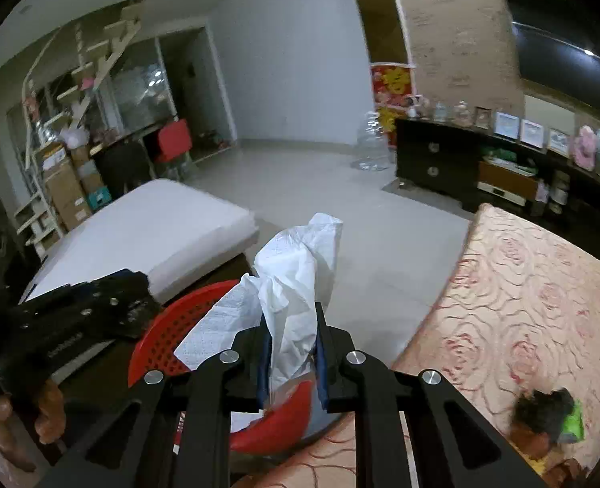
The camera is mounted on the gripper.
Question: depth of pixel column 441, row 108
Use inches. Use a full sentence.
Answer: From the lens, pixel column 441, row 108 is about 41.4in away.

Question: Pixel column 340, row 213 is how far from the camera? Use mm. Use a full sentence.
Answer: In this image, the depth of pixel column 340, row 213 is roughly 1308mm.

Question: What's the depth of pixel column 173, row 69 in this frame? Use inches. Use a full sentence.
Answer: Relative to the camera, pixel column 173, row 69 sits at a depth of 130.9in.

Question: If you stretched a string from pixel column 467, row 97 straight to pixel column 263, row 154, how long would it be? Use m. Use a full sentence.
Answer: The segment joining pixel column 467, row 97 and pixel column 263, row 154 has a length of 2.111m.

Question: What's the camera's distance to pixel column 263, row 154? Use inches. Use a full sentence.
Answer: Measured from the camera, pixel column 263, row 154 is 102.5in away.

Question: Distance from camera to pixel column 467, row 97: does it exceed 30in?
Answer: yes

